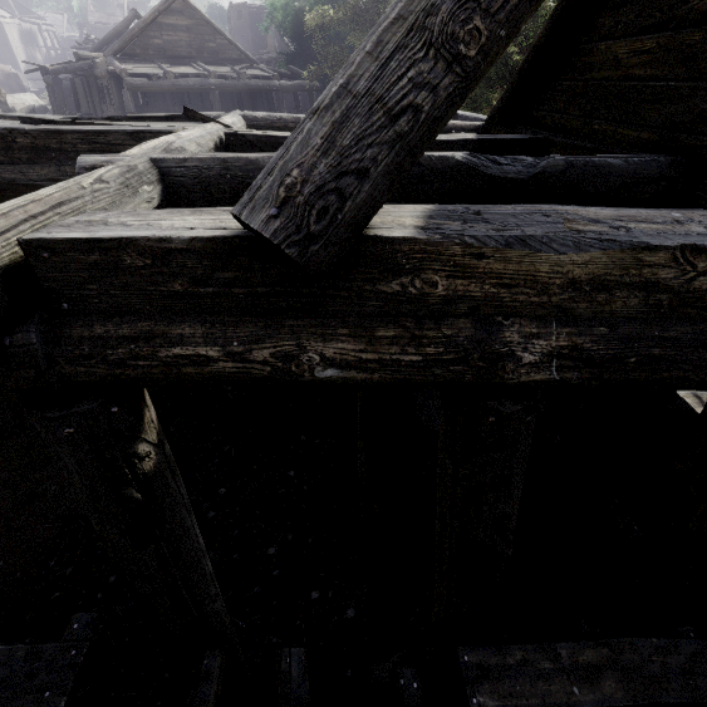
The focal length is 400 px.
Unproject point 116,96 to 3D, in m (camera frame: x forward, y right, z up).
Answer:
(21.08, -12.61, 13.70)

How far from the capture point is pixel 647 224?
6.29 feet

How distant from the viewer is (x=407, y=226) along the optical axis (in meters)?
1.74

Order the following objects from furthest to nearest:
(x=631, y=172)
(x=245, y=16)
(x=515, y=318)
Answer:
(x=245, y=16) → (x=631, y=172) → (x=515, y=318)

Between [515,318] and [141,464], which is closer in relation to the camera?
[515,318]

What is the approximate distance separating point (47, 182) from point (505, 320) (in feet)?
19.4

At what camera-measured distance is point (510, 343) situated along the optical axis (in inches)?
74.5

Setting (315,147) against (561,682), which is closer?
(315,147)

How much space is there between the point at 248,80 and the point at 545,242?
27182 mm

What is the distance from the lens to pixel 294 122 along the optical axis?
263 inches

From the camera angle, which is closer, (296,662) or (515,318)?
(515,318)

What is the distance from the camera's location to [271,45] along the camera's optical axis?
44.7 metres

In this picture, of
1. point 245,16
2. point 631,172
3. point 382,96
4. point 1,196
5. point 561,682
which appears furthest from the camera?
point 245,16

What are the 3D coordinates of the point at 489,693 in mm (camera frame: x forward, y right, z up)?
(2841, 941, -2353)

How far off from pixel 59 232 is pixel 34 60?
77.4m

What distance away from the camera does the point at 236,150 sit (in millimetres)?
5022

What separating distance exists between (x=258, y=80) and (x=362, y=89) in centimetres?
2734

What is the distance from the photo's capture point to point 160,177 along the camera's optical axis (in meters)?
3.03

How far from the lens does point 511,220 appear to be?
187cm

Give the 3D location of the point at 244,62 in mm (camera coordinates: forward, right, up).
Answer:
(24432, -6747, 18041)

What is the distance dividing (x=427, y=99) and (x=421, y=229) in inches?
18.9

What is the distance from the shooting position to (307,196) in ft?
4.54

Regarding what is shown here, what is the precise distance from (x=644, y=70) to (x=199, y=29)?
27088 mm
